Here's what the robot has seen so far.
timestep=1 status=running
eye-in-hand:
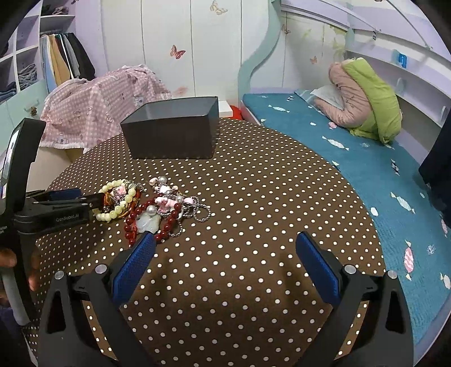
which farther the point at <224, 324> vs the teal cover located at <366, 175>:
the teal cover located at <366, 175>
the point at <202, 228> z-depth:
17 cm
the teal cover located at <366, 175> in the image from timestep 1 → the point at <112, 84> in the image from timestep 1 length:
133 cm
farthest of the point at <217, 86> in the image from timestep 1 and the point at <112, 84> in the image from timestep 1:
the point at <217, 86> in the image from timestep 1
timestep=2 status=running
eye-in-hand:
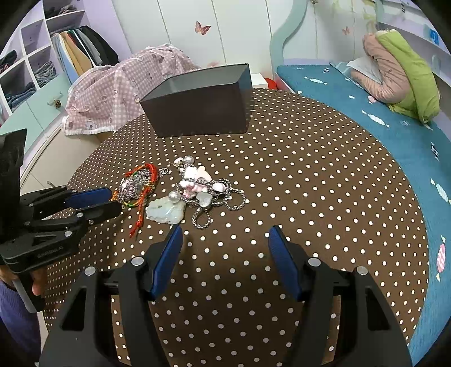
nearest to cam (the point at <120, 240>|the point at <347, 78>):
the point at <120, 240>
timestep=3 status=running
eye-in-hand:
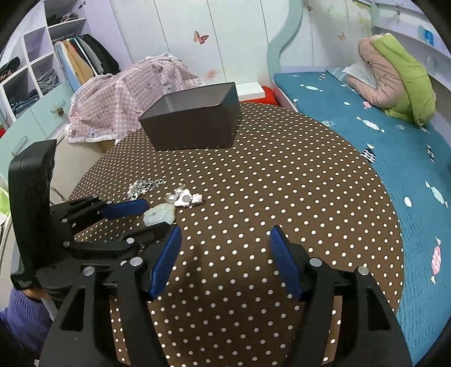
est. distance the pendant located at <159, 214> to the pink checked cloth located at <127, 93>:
76 cm
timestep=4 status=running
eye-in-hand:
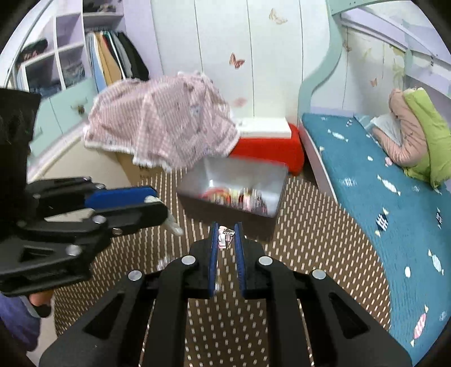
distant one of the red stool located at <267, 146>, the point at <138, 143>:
the red stool located at <267, 146>
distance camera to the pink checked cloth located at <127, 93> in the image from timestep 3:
65 cm
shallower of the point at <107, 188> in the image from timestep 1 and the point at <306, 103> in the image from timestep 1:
the point at <107, 188> in the image from timestep 1
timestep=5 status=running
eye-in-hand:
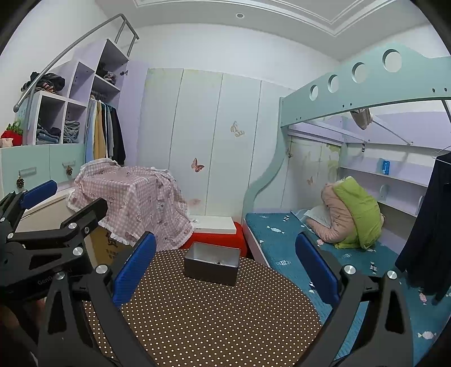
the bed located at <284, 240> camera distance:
124 cm
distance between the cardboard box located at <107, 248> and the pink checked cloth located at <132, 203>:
48 cm
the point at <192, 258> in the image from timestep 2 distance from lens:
13 cm
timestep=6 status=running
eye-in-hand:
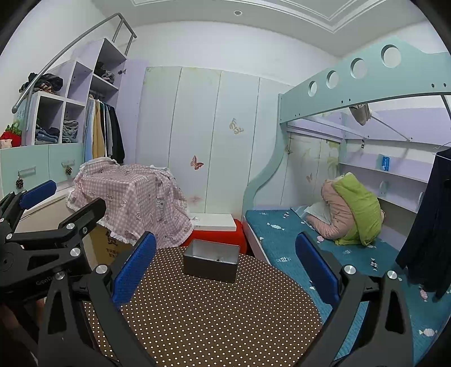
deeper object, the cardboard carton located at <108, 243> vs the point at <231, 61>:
the point at <231, 61>
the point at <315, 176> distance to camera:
179 cm
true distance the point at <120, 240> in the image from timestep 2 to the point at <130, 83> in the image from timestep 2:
78 cm
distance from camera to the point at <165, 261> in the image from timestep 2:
8 cm
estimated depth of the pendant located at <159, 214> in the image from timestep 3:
18 cm
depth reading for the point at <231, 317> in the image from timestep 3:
11 cm
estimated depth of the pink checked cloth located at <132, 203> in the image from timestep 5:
86 cm
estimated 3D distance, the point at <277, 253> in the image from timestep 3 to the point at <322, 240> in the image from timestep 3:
6 cm
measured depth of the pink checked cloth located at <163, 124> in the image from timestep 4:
76 cm
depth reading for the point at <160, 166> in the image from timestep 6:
160 cm
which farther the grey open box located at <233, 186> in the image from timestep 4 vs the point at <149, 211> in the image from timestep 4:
the grey open box located at <233, 186> in the image from timestep 4
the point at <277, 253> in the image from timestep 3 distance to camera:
10 cm
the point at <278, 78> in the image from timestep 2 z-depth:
112 cm
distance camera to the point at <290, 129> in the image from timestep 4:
128 cm
